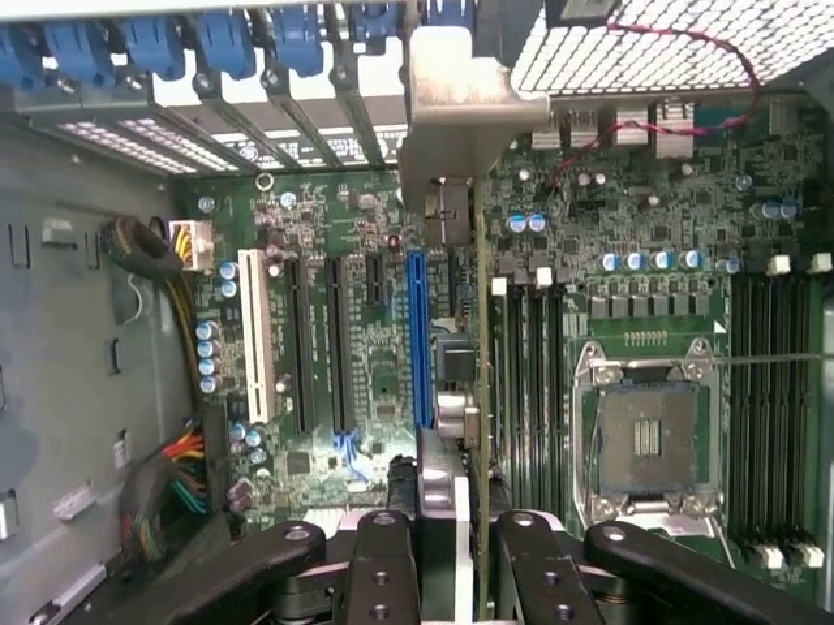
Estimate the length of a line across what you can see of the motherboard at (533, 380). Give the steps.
Real span ~ 30.7 cm
Edges: (225, 413), (820, 350)
Span in pixels = sqrt((820 - 225)**2 + (413 - 350)**2) = 598 px
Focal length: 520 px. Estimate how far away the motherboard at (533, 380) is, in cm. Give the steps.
Depth = focal length * real span / span in pixels = 520 * 30.7 / 598 = 26.7 cm
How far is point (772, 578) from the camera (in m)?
0.27
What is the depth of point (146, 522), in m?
0.20
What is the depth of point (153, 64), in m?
0.14
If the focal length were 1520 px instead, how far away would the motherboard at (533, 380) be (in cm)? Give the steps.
Depth = focal length * real span / span in pixels = 1520 * 30.7 / 598 = 78.0 cm
